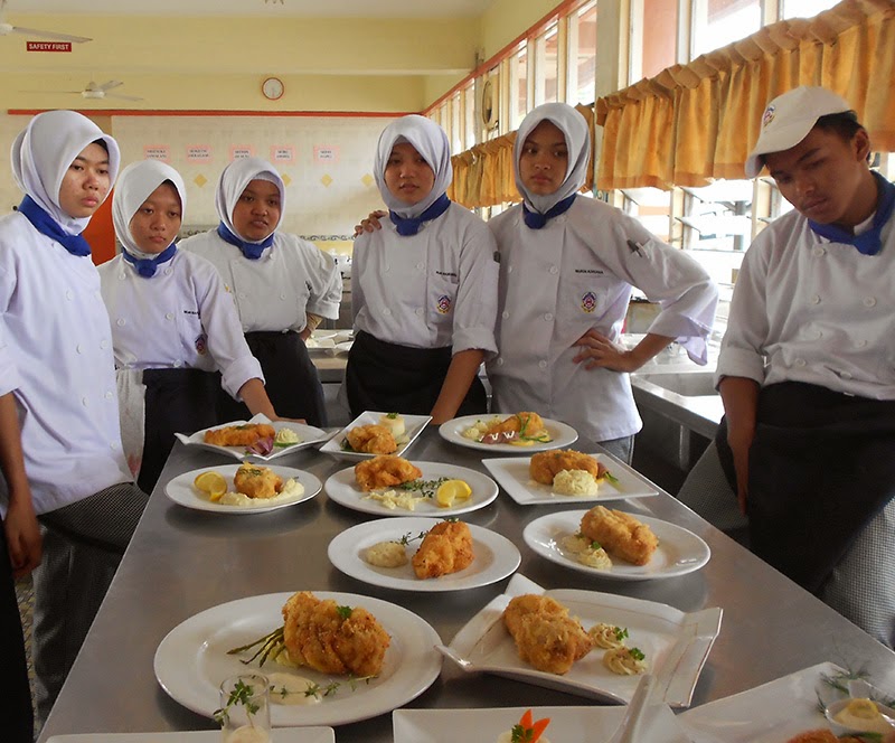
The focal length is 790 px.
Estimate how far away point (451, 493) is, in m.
1.508
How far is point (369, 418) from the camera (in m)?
1.971
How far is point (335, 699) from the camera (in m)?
0.936
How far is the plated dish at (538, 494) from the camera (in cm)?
160.1
